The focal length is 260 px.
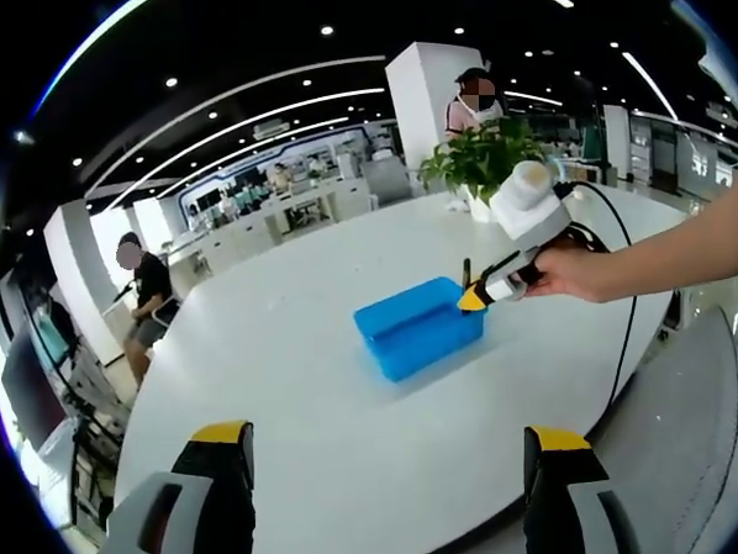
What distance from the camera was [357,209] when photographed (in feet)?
8.92

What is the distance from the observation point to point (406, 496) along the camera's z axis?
0.616 feet

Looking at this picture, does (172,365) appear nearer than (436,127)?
Yes

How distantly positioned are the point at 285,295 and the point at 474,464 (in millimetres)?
574

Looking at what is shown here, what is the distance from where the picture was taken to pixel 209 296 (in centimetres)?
82.7

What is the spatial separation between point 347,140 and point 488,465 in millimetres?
5966

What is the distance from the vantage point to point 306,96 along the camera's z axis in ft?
12.27

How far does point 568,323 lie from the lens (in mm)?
318

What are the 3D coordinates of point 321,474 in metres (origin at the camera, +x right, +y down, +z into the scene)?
(-0.059, 0.221, 0.230)

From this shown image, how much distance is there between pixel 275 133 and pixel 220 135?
3.863ft

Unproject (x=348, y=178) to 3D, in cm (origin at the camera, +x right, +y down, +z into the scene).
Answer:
(-27.3, -126.2, 316.4)

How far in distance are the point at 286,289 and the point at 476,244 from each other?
1.700ft

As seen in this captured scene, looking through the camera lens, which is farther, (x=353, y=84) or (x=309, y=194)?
(x=353, y=84)

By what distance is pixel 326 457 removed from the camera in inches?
9.86

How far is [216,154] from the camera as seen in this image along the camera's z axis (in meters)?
4.54

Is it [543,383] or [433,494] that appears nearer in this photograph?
[433,494]

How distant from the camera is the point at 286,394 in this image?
0.35m

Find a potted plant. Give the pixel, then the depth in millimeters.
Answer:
[480,159], 607 millimeters
